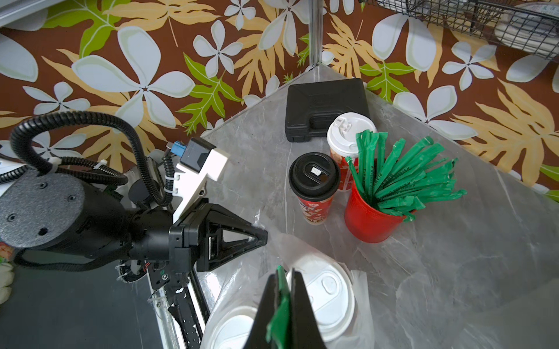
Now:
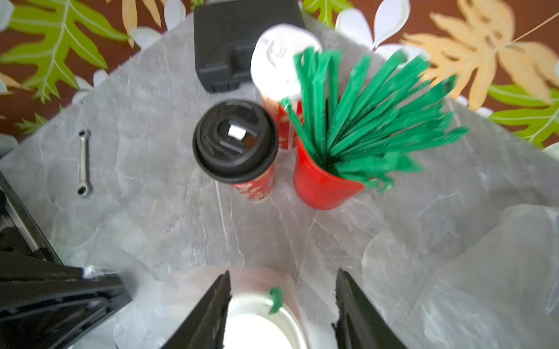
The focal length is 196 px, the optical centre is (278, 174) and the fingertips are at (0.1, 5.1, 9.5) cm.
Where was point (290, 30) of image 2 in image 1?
[355, 115]
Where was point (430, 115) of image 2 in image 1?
[443, 179]
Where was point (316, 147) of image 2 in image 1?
[365, 189]
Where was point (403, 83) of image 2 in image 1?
[427, 157]
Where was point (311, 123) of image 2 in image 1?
[363, 173]
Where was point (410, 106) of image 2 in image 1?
[432, 171]
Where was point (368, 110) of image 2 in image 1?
[404, 170]
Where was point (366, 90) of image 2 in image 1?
[404, 157]
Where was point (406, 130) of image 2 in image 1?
[429, 187]
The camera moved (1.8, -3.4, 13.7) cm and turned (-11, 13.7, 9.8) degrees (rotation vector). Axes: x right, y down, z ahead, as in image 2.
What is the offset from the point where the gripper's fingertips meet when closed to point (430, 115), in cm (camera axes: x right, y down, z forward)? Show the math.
In image 1: (443, 179)
Lens distortion: small
Corrected for the turn = (443, 179) rotated by (11, -13.7, -9.8) degrees = (374, 122)
Parallax in x = 374 - 430 = -56 px
Pixels from centre = 374 - 278 = 96 px
Depth = (focal length * move right - pixels from centre * move ahead) / parallax = (196 * 1.8 - 96 * 13.7) / (-56) = (352.8 - 1315.2) / (-56) = -962.4 / (-56) = 17.2 cm
Right of the camera ≈ 13.4 cm
Down from the camera ≈ -4.8 cm
From the fingertips = (right, down, depth) - fingertips = (13.4, -4.8, 17.2) - (0.1, 5.1, 9.5) = (13.3, -9.9, 7.7) cm
Between the fingers? no
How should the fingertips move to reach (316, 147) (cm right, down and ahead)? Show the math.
In image 1: (365, 189)
Lens distortion: small
Corrected for the turn = (365, 189) rotated by (11, -13.7, -9.8) degrees = (312, 141)
Parallax in y = 141 - 147 = -6 px, too small to triangulate
Depth by eye ≈ 25.3 cm
Right of the camera ≈ 5.0 cm
Down from the camera ≈ -3.2 cm
From the fingertips = (right, down, depth) - fingertips = (5.0, -3.2, 25.3) - (0.1, 5.1, 9.5) = (4.9, -8.3, 15.8) cm
Between the fingers? no
